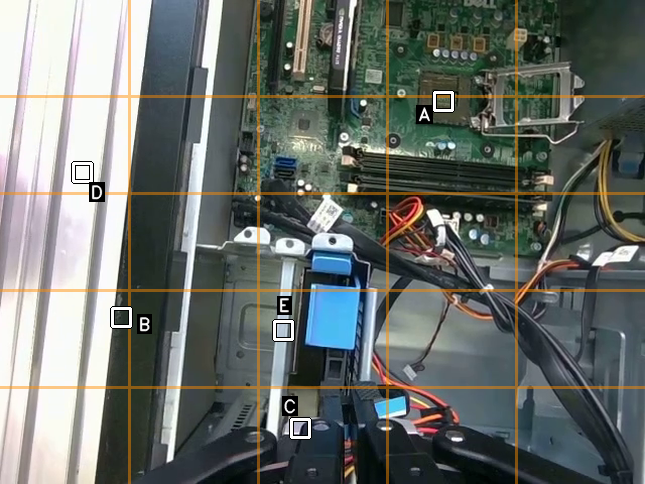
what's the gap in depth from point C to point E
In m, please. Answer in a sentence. Relative to the camera, point E is deeper than point C by 0.06 meters.
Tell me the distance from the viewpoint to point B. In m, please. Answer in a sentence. The camera's distance to point B comes out to 0.15 meters.
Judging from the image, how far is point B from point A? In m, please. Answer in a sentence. The 3D distance between point B and point A comes to 0.28 meters.
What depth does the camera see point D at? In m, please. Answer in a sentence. The z-distance from the camera to point D is 0.33 meters.
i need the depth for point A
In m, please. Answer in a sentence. The range from the camera to point A is 0.32 meters.
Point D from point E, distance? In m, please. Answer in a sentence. The real-world distance between point D and point E is approximately 0.27 meters.
